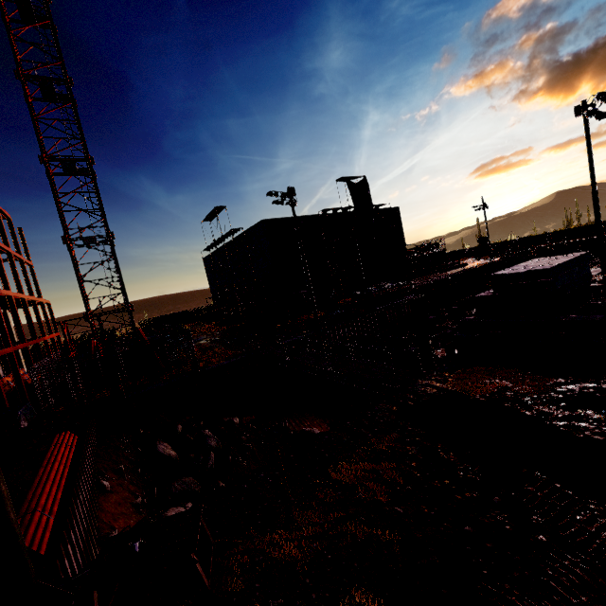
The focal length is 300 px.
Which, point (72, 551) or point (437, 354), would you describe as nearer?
point (72, 551)

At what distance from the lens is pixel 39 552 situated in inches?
228

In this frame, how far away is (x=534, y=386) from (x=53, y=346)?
42.3m

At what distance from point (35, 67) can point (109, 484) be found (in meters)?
24.3

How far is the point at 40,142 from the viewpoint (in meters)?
18.6

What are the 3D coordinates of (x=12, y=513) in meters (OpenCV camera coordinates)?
(-4.43, 3.22, 4.63)

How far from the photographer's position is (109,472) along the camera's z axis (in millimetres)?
12773

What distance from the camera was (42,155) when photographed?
61.1ft

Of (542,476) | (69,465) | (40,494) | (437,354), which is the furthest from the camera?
(437,354)

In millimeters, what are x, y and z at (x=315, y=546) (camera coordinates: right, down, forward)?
(216, 4121, 5121)

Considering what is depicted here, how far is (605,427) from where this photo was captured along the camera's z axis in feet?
21.2

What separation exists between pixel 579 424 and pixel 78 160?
88.9ft

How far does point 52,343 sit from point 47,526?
34.9 m

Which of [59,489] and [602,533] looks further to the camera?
[59,489]

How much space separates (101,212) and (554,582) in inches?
1081

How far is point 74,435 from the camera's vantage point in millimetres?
11484

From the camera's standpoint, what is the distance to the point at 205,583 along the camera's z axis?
4.49 m

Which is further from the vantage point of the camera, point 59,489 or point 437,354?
point 437,354

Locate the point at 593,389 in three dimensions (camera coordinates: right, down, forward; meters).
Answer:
(7.52, 2.25, 7.85)

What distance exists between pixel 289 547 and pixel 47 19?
30.4 metres

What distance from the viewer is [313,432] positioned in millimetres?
17766

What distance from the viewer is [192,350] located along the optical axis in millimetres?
19266

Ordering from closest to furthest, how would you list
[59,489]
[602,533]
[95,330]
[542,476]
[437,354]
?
1. [602,533]
2. [542,476]
3. [59,489]
4. [95,330]
5. [437,354]
